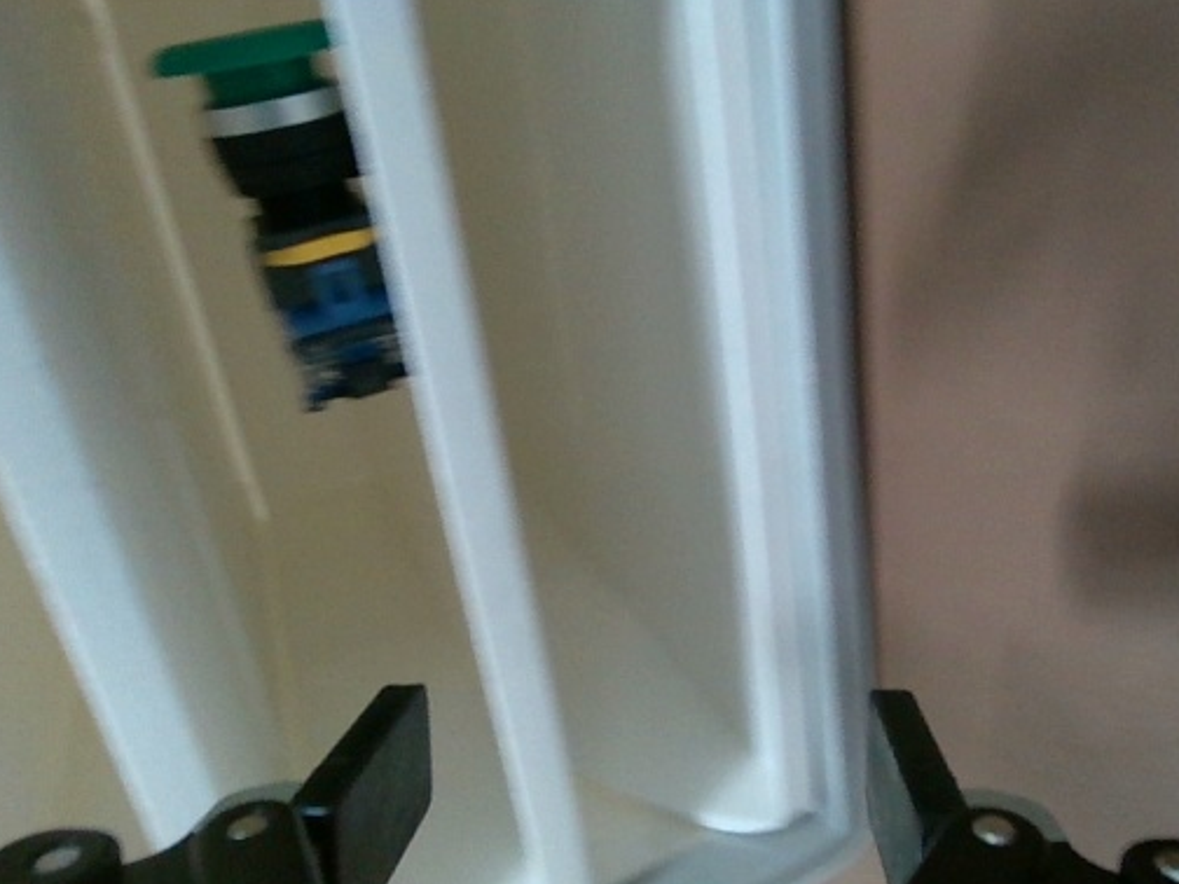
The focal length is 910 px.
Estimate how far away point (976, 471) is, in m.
0.181
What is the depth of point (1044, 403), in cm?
16.0
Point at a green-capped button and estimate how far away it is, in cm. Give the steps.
Position in the image: (300, 213)
Edge pixels: (238, 33), (323, 407)
Size in the image = √((323 - 238)² + (407 - 33)²) = 384 px
Actual size ≈ 7.5 cm
Depth = focal length · actual size / size in the image = 910 · 7.5 / 384 = 17.8 cm
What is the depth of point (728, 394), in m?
0.213
